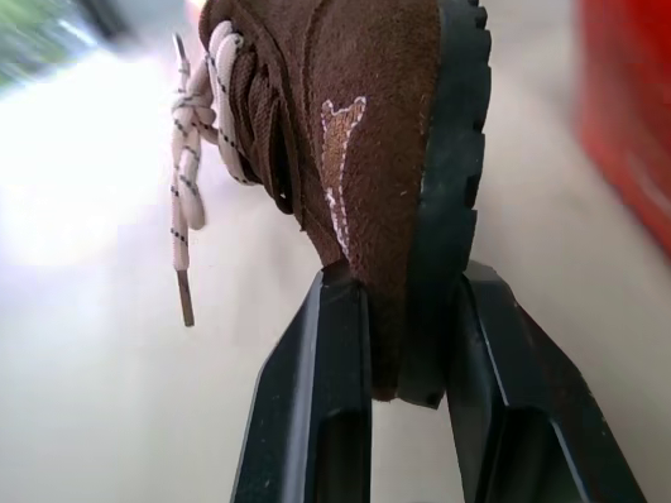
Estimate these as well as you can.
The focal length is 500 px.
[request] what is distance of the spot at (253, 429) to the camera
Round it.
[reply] 6 cm
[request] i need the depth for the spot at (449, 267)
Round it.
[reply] 8 cm
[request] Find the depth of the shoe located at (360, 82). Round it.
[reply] 8 cm
